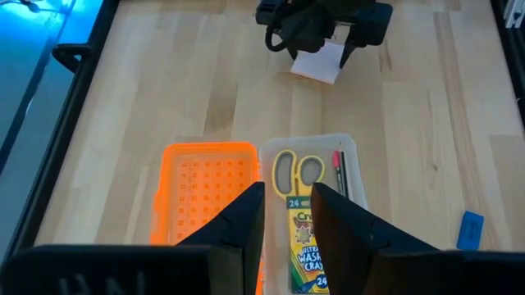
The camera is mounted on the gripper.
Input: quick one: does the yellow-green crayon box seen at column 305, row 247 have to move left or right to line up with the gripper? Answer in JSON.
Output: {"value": "left"}
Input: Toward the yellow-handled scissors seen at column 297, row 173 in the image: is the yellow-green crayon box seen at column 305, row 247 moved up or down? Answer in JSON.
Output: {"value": "up"}
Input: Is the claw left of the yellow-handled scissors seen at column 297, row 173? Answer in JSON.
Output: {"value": true}
